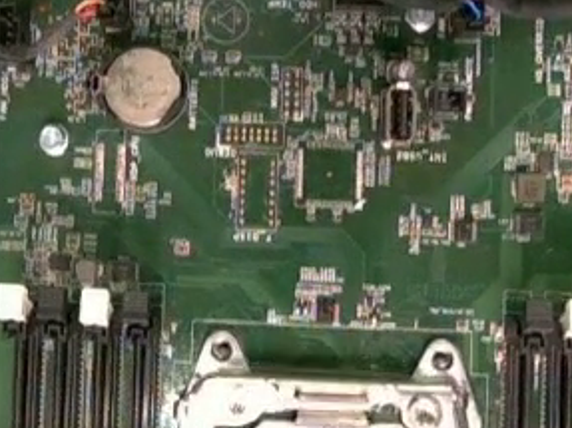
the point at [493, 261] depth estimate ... 0.203 metres
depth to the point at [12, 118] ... 0.205 metres
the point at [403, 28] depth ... 0.201 metres
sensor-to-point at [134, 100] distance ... 0.198 metres
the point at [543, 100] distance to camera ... 0.201 metres
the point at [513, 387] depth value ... 0.201 metres
